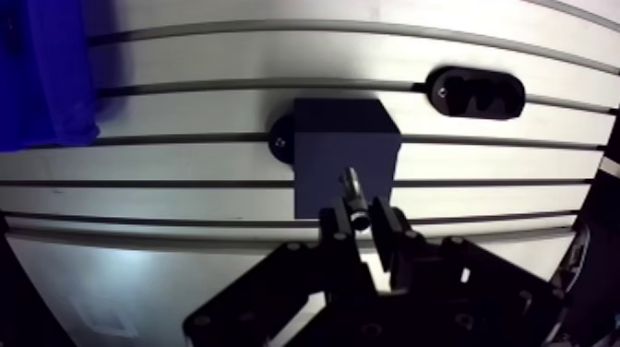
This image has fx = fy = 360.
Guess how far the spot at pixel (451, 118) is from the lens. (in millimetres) 305 millimetres
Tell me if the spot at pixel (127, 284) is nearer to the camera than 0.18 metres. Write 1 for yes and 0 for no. 0
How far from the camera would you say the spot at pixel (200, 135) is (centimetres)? 32.0 centimetres
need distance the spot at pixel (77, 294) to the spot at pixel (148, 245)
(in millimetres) 183 millimetres
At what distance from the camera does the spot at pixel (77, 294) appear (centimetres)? 42.3 centimetres
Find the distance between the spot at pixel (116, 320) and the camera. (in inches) 17.8 inches
